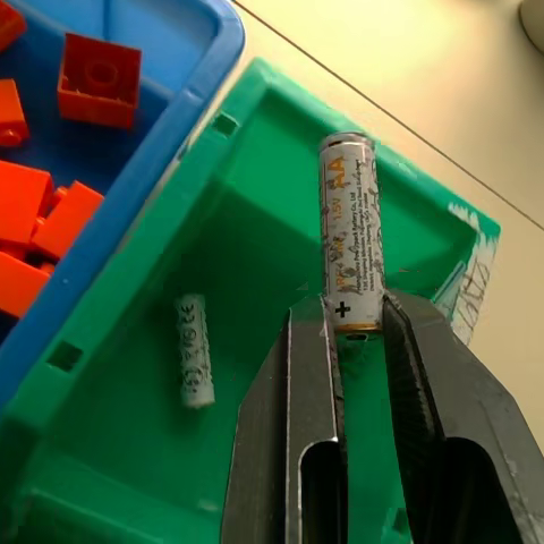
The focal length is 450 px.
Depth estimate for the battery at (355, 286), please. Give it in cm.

Roughly 10.1cm.

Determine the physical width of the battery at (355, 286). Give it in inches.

Roughly 0.6in.

